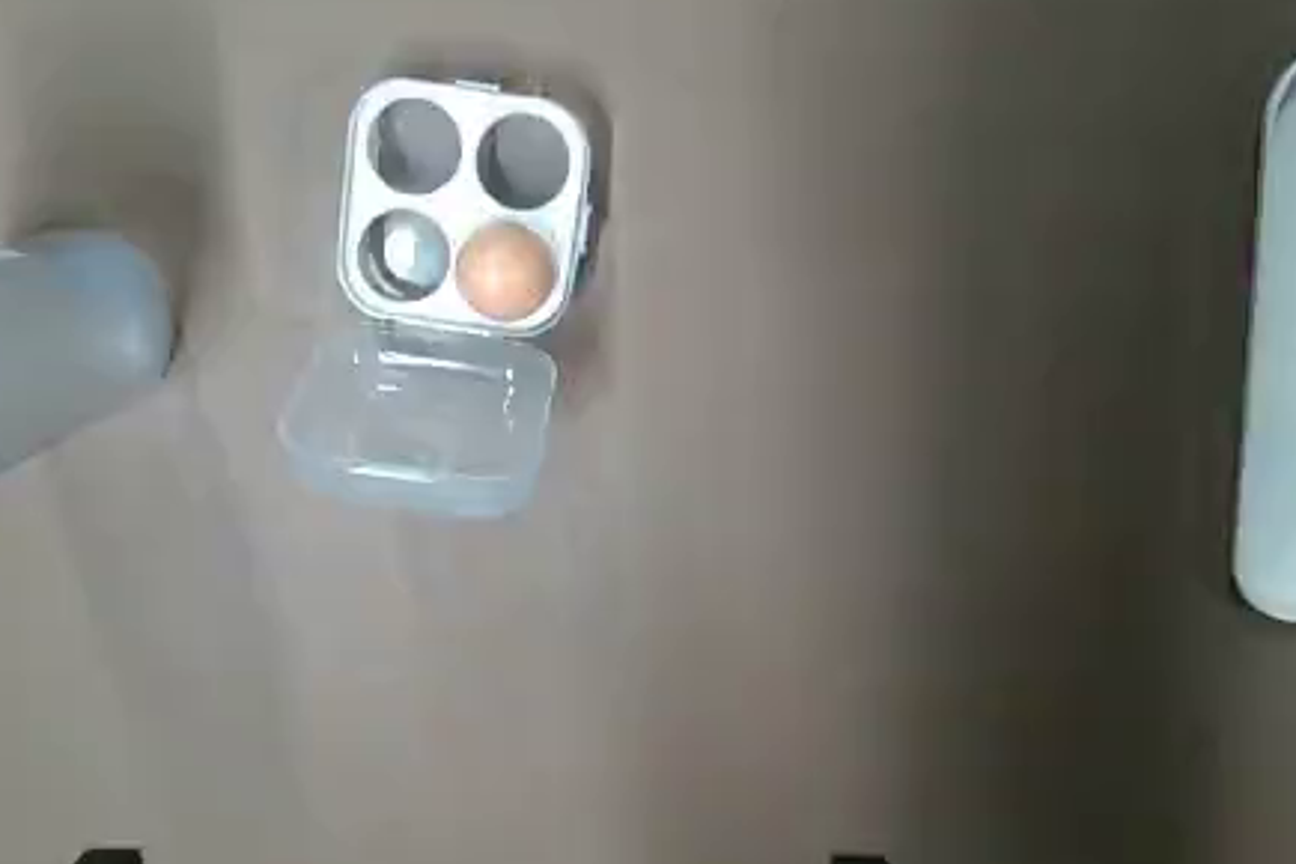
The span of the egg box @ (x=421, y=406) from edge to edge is 10.0 cm.
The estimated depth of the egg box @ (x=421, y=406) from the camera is 47.7 cm.
